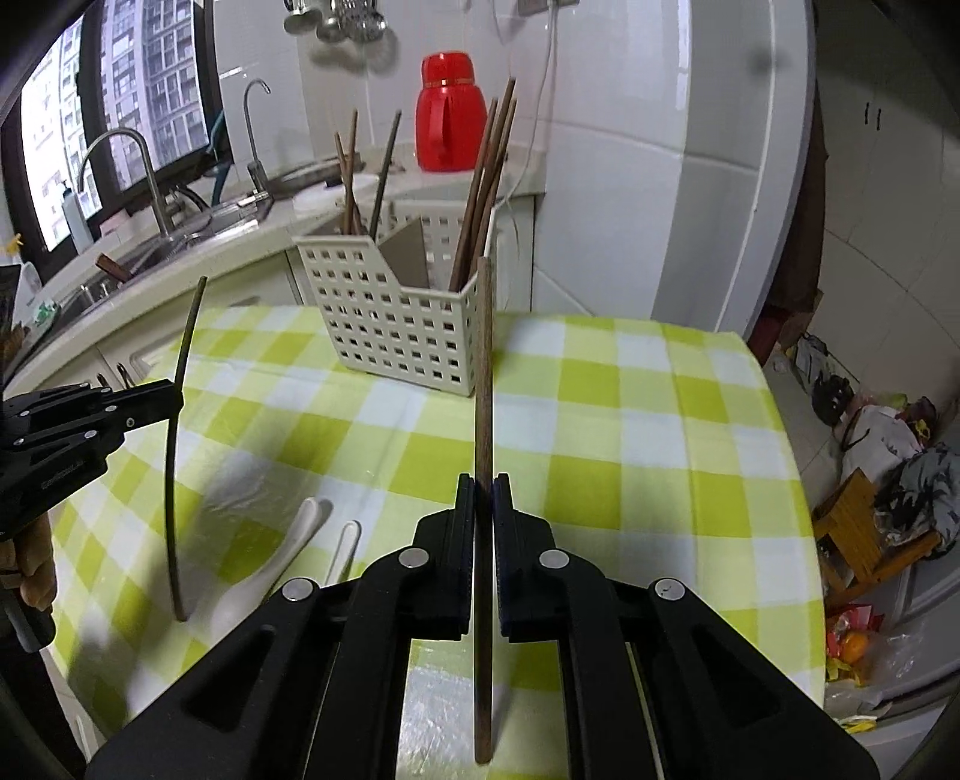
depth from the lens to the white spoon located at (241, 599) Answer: Roughly 183 mm.
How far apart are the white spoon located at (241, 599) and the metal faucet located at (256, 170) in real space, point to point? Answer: Roughly 919 mm.
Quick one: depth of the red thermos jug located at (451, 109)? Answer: Roughly 474 mm.
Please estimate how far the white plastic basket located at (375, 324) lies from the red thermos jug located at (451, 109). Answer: Roughly 454 mm.
